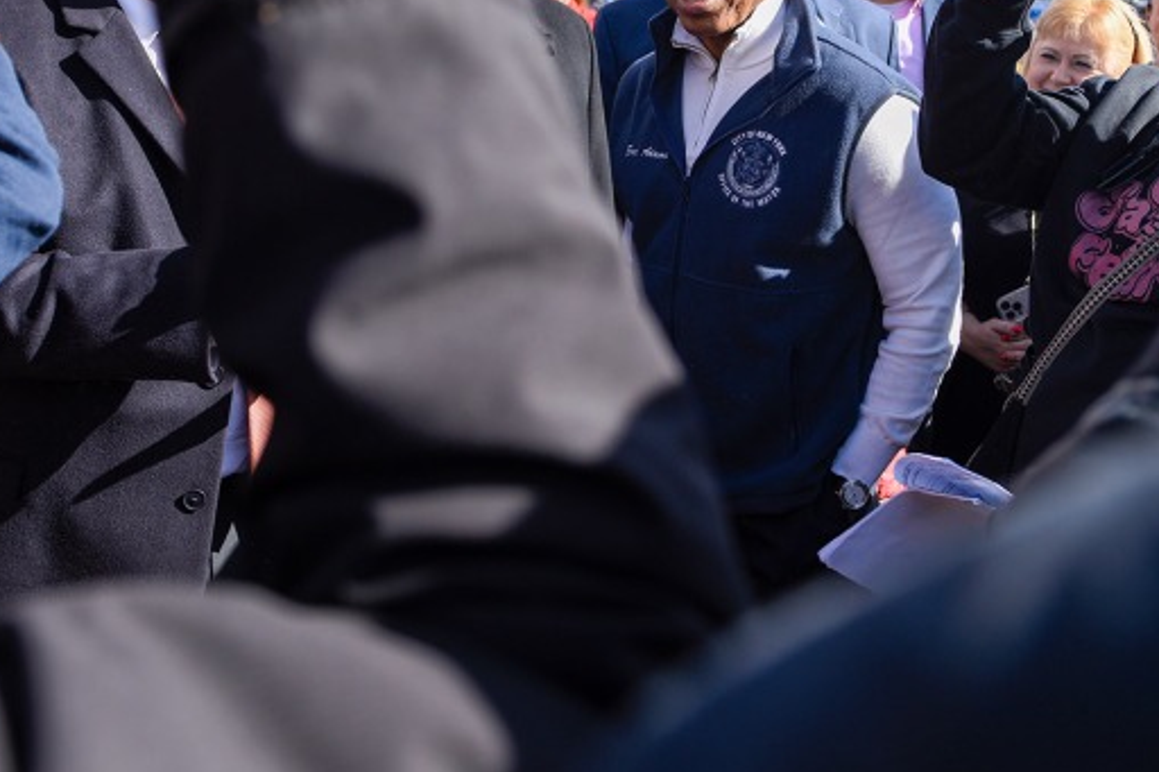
Would you say the white paper in hand or the smiling man in navy vest seen at (777, 222) is farther from the camera?
Answer: the smiling man in navy vest
